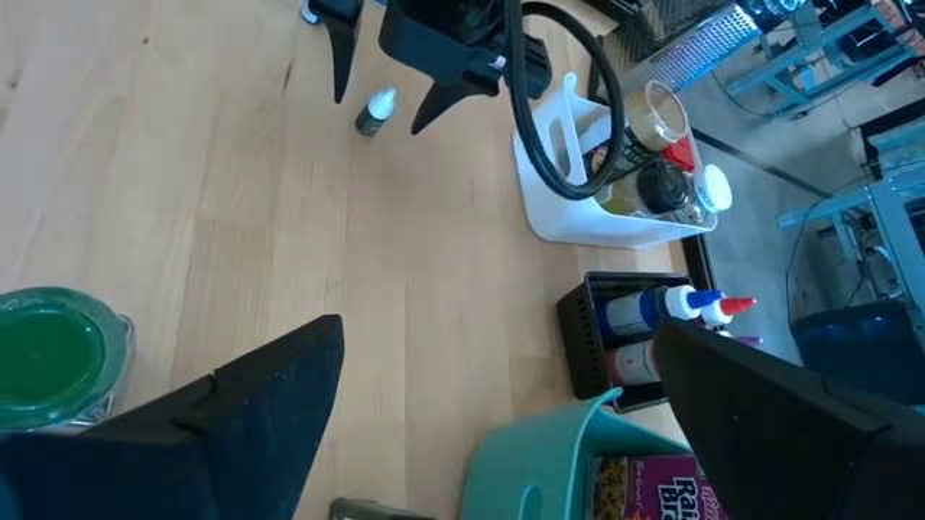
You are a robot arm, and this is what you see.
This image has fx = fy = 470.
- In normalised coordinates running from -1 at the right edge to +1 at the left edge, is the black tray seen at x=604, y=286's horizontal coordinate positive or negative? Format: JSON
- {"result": "negative"}
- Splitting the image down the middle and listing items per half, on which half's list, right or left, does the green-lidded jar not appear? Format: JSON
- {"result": "right"}
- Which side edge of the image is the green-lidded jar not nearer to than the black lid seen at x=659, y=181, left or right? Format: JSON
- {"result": "right"}
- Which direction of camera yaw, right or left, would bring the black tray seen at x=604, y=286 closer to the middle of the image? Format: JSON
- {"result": "right"}
